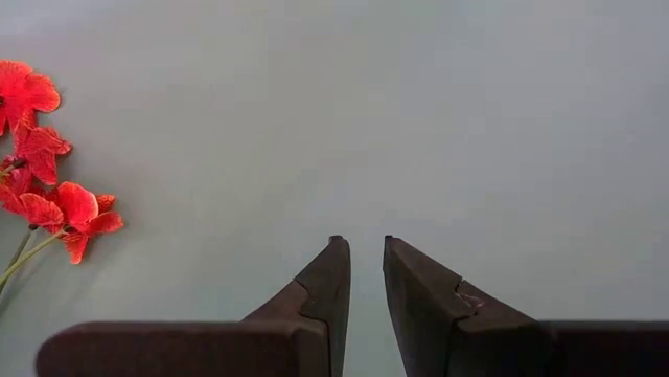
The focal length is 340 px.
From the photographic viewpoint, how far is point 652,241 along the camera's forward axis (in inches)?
6.69

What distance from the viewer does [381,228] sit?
161 mm

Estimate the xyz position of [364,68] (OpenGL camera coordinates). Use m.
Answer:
(0.014, 0.066, -0.181)

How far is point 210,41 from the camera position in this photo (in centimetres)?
17.9

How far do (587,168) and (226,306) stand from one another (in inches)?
7.62

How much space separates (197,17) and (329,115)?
9.1cm

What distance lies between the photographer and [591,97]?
0.614ft

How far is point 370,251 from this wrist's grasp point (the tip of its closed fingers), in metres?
0.050

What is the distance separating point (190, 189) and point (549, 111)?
191 mm

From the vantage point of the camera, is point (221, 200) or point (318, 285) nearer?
point (318, 285)

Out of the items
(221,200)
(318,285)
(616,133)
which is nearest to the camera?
(318,285)

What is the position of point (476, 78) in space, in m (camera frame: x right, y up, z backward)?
(0.076, 0.062, -0.185)

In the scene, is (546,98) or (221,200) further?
(546,98)

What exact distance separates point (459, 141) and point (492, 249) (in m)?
0.056

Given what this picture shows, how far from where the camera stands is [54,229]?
143 millimetres

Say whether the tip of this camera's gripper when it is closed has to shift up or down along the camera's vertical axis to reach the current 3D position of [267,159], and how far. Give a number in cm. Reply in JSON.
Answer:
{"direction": "up", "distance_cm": 3.5}

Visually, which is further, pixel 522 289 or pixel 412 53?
pixel 412 53

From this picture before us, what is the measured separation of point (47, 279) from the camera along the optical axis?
0.145 m

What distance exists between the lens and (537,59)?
19.1 cm

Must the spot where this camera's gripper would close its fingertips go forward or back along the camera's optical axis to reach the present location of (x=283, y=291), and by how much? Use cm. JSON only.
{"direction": "back", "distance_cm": 4.1}

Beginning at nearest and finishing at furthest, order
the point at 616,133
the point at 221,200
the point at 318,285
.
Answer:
the point at 318,285
the point at 221,200
the point at 616,133

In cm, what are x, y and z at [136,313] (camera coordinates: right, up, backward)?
(-8.6, -5.2, -14.4)

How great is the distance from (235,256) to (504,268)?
12.6cm

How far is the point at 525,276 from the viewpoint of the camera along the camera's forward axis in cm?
16.1

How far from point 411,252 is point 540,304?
4.24 inches

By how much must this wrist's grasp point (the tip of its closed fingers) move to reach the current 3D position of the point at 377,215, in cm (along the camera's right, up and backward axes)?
(0.9, 0.8, -5.3)

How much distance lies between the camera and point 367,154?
6.67 inches
